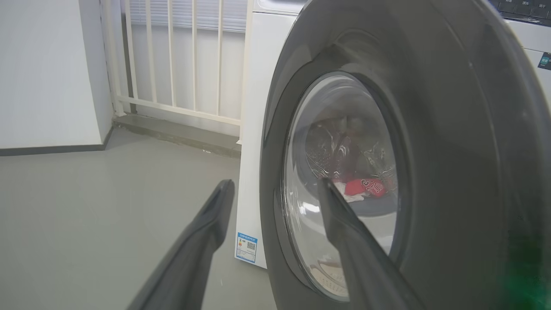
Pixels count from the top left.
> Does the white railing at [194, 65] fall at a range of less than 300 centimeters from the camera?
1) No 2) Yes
2)
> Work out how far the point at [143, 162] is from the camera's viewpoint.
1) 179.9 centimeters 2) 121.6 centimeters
2)
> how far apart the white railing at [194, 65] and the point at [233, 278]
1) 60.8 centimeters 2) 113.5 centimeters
2)
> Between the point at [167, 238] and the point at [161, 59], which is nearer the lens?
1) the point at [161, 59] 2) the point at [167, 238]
2)
